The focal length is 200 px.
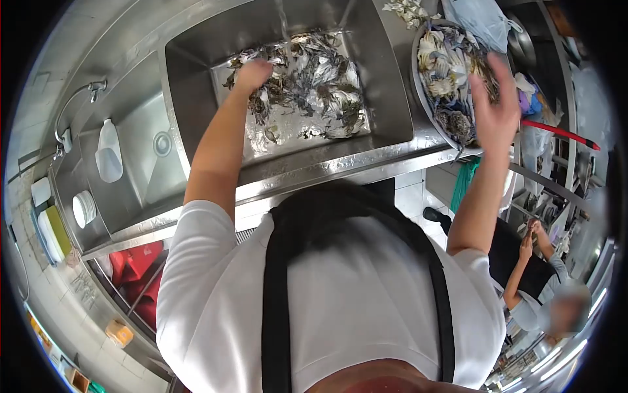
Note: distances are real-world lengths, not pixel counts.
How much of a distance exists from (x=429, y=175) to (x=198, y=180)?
1533 mm

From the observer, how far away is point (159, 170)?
713 mm

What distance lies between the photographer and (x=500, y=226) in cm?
72.5

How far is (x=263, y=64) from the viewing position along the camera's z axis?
0.426 m

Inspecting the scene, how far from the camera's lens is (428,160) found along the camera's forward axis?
1.569 feet

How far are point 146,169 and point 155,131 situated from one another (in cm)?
18.5

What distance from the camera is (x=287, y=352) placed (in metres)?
0.124

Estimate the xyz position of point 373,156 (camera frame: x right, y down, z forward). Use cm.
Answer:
(15.3, -10.6, 49.6)

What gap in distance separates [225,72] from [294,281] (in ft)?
2.842

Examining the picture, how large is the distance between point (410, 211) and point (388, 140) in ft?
3.197

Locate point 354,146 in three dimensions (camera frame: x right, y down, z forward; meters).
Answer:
(0.167, -0.212, 0.813)

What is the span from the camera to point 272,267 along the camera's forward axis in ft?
0.621

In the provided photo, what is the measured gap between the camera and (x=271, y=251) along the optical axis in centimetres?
21.1

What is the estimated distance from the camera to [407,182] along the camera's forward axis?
142.2 cm

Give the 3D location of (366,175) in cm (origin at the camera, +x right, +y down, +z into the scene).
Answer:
(13.2, -5.3, 49.1)

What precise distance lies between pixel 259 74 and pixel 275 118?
0.364m

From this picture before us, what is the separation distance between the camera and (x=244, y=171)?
0.857 m
